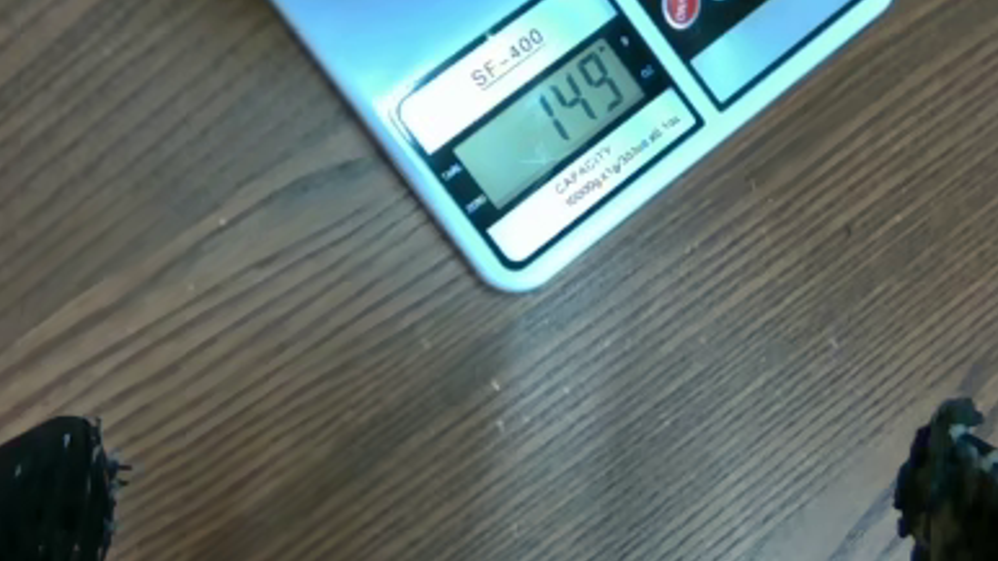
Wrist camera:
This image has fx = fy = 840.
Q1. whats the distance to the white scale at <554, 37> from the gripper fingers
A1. I estimate 0.150 m.

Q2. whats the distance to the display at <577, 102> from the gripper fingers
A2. I estimate 0.143 m.

